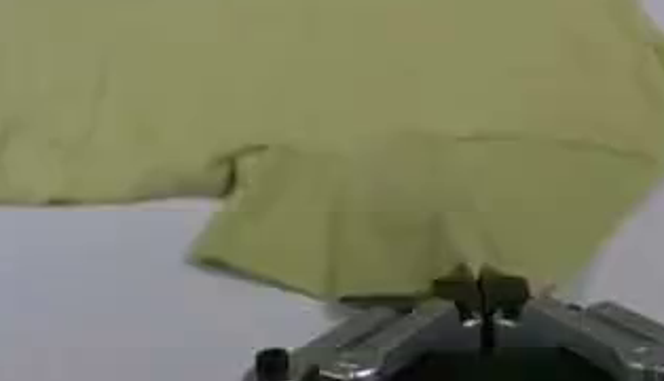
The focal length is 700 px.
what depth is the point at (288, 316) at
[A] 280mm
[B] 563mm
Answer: [A] 280mm
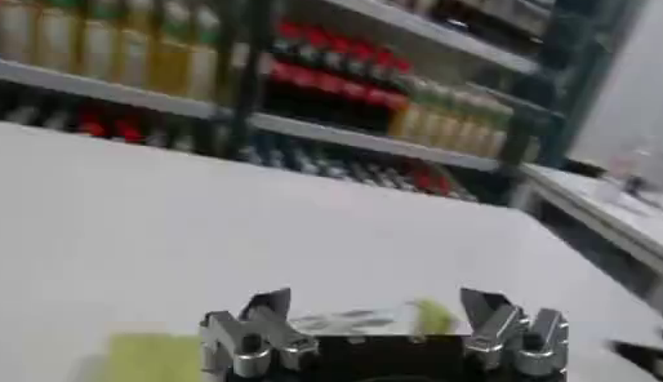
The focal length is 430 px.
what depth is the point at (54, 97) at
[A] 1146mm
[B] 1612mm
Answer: [A] 1146mm
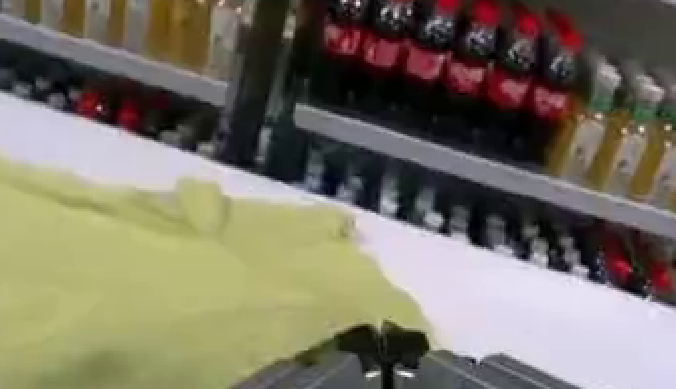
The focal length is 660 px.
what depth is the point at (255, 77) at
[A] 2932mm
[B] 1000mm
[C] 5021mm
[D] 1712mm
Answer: [B] 1000mm
